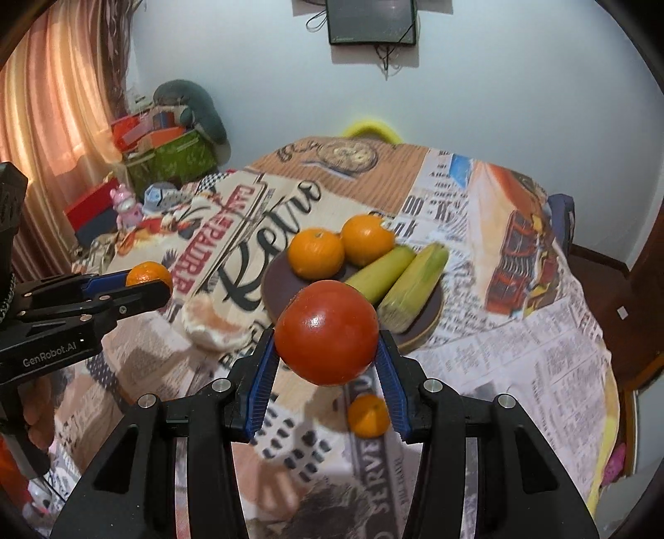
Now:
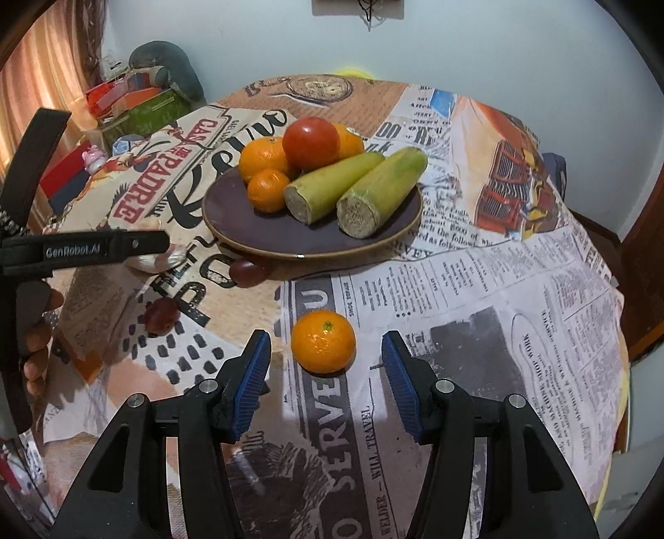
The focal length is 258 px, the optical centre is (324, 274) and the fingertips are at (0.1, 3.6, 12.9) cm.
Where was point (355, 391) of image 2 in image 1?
[390, 447]
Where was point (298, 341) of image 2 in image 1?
[351, 415]
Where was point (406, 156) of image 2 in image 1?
[433, 257]
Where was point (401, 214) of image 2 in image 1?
[426, 306]
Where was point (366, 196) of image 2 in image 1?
[403, 304]
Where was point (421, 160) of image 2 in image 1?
[444, 257]
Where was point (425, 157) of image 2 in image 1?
[447, 249]
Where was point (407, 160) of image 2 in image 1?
[434, 261]
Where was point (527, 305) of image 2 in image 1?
[520, 377]
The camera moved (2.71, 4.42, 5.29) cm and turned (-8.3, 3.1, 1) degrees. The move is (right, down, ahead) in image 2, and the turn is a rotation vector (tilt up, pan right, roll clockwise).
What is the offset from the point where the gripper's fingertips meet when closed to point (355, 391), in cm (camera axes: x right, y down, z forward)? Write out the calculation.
In image 1: (390, 447)
Lens distortion: too large to triangulate
Estimated depth ≈ 12.8 cm
Right of the camera ≈ 1.7 cm
Down from the camera ≈ 6.3 cm
Offset = (right, down, depth) - fingertips = (1.7, 6.3, 12.8) - (0.1, 3.6, 12.9) = (1.6, 2.7, -0.1) cm
Between the fingers? no
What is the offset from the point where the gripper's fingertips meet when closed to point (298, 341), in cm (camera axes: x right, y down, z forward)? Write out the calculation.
In image 1: (351, 415)
Lens distortion: too large to triangulate
Estimated depth ≈ 12.7 cm
Right of the camera = (x - centre x) × depth / focal length = (298 - 324) × 12.7 / 258 = -1.3 cm
Down from the camera = (y - centre y) × depth / focal length = (341 - 274) × 12.7 / 258 = 3.3 cm
Offset = (right, down, depth) - fingertips = (-1.3, 3.3, 12.7) - (0.1, 3.6, 12.9) = (-1.4, -0.3, -0.2) cm
Between the fingers? yes
